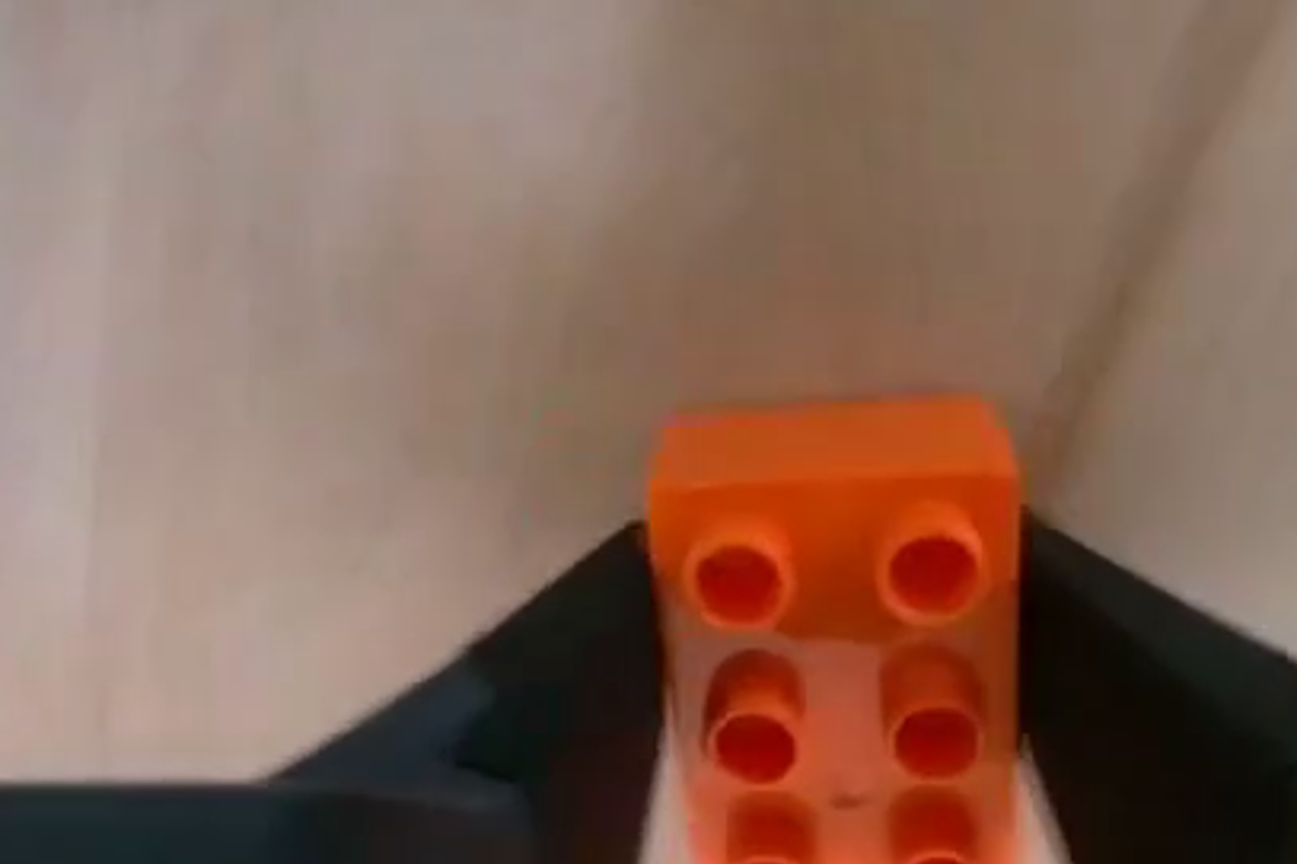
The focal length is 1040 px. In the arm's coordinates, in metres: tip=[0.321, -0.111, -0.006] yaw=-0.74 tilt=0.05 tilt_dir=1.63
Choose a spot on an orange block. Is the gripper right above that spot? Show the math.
Orange block: pixel (830, 677)
Spot straight below the gripper: (831, 579)
Error right in the image ≈ -0.001 m
Error up in the image ≈ -0.001 m
Image right, in the arm's axes = (cos(yaw), sin(yaw)) = (cos(-0.74), sin(-0.74)) = (0.738, -0.674)
Image up, in the arm's axes = (-sin(yaw), cos(yaw)) = (0.674, 0.738)
Move = error right · image right + error up · image up = -0.001 · (0.738, -0.674) + (-0.001) · (0.674, 0.738) = (-0.001, 0.000) m
Target = tip + move = (0.321, -0.111) + (-0.001, 0.000) = (0.320, -0.111) m
Length of the move = √((-0.001)² + 0.000²) = 0.001 m
Lined up (within 0.02 m)? 0.001 < 0.02, so yes
